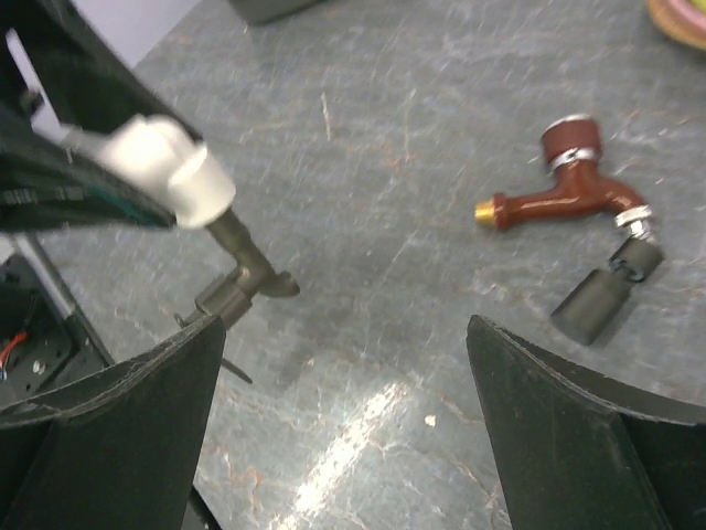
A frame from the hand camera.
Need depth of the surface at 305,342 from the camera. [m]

0.334 m

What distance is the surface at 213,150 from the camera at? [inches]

18.7 in

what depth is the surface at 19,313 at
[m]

0.431 m

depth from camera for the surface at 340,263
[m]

0.354 m

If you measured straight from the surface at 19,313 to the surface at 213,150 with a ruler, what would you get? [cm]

25.7 cm

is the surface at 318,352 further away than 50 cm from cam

no

